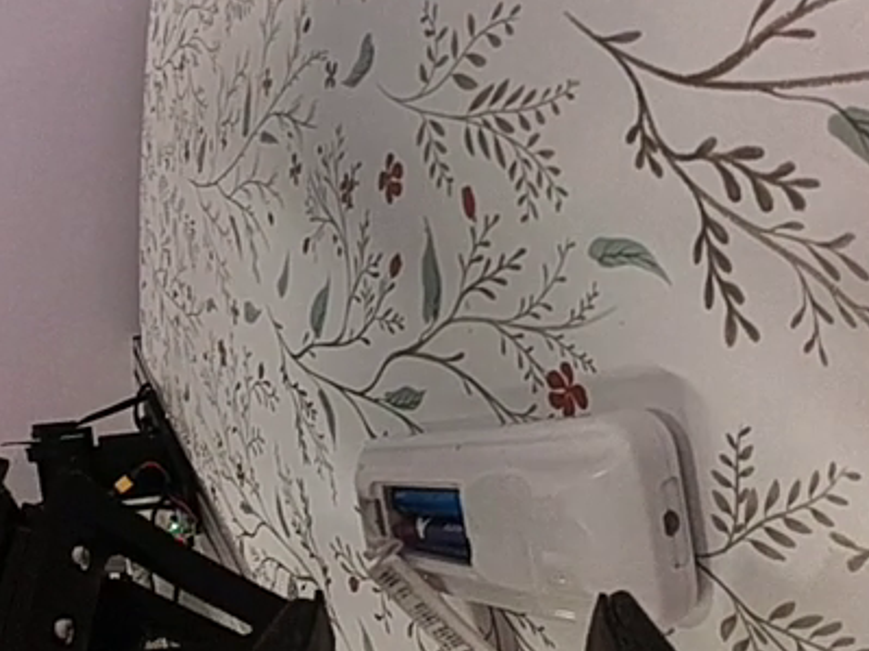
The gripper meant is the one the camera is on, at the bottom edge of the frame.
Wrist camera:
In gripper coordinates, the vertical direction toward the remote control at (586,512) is down.
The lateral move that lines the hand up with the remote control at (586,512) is 2.7 cm right.
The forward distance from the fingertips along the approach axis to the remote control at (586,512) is 4.4 cm.
